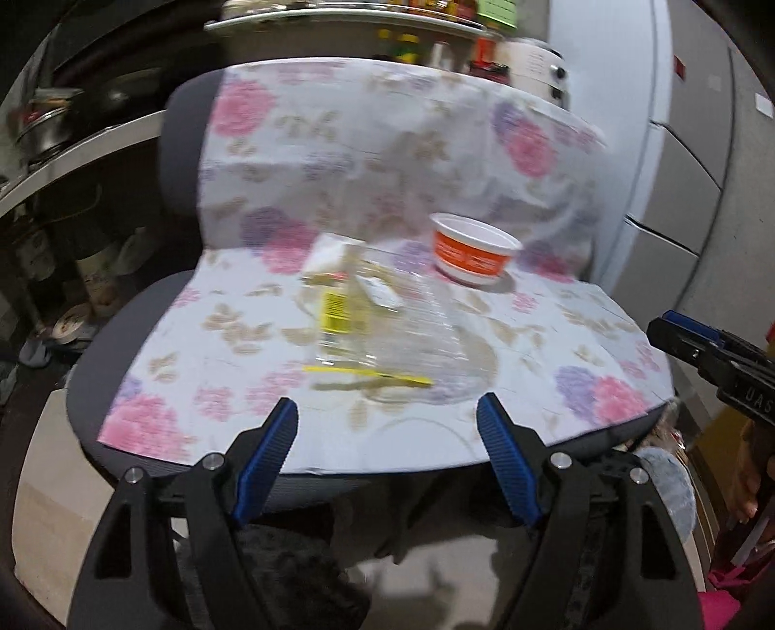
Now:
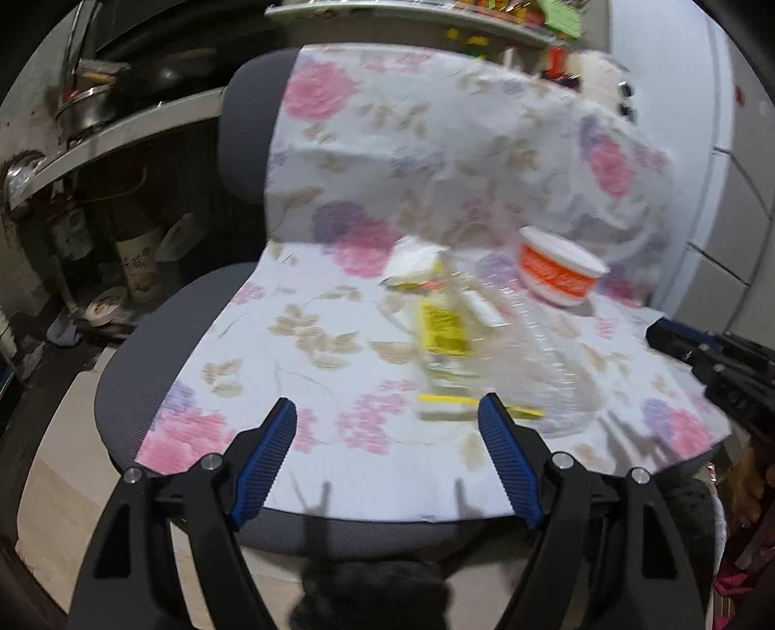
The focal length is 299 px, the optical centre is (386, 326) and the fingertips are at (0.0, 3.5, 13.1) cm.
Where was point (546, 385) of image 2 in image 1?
[439, 357]
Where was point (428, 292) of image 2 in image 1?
[333, 282]
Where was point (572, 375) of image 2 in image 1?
[470, 347]
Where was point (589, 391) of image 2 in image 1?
[489, 361]
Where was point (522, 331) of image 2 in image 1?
[422, 309]
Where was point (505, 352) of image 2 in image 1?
[399, 329]
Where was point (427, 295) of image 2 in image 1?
[332, 284]
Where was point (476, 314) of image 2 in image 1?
[372, 297]
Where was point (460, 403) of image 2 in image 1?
[352, 375]
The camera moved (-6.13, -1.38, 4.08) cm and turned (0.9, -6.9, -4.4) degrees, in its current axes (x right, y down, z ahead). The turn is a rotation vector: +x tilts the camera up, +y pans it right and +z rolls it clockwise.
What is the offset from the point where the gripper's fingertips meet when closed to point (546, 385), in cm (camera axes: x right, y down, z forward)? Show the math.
Same point in image 1: (439, 357)
Lens distortion: too large to triangulate
Depth by eye ≈ 24.1 cm
Right of the camera ≈ 14.6 cm
Down from the camera ≈ 5.4 cm
Offset = (right, down, depth) − fingertips = (14.6, 5.4, 24.1) − (0.0, 3.5, 13.1) = (14.6, 1.9, 11.0) cm
Between the fingers? no
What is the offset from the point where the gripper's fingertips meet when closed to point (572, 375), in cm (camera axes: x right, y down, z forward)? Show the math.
Same point in image 1: (470, 347)
Lens distortion: too large to triangulate
Depth by eye ≈ 25.5 cm
Right of the camera ≈ 18.7 cm
Down from the camera ≈ 4.9 cm
Offset = (right, down, depth) − fingertips = (18.7, 4.9, 25.5) − (0.0, 3.5, 13.1) = (18.7, 1.4, 12.4) cm
Between the fingers? no
